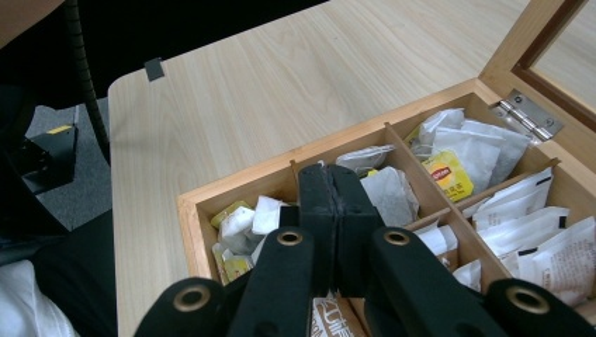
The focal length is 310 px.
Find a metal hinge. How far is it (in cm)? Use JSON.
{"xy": [525, 115], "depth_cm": 19.6}
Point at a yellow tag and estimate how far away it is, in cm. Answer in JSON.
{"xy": [443, 166], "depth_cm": 19.5}
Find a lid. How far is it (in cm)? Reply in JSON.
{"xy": [544, 49], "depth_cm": 18.7}
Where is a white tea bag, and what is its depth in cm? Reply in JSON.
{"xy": [513, 145], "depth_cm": 18.9}
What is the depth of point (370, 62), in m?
0.358
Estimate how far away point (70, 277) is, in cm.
29.8
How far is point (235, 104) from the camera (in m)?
0.350
